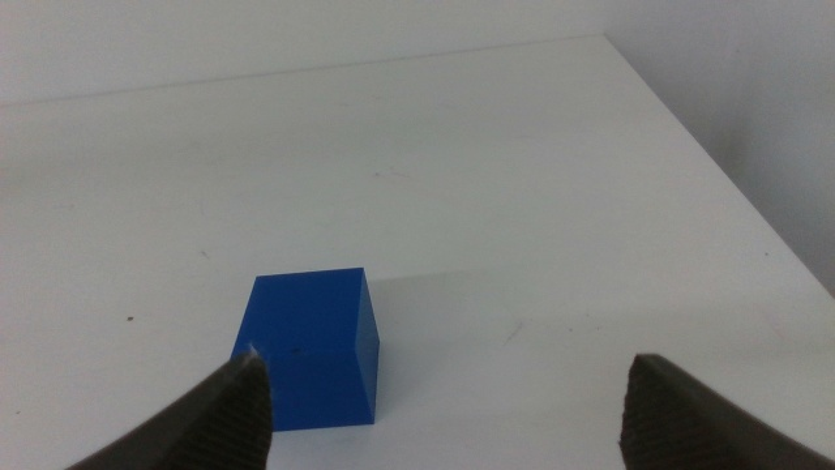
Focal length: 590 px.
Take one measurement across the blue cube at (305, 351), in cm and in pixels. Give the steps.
Real span ≈ 7.1 cm
Edge pixels: (299, 273), (311, 428)
Span in pixels = √((311 − 299)² + (428 − 273)²) = 155 px
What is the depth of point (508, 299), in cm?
32.2
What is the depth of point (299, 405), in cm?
26.0
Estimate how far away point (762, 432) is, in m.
0.085
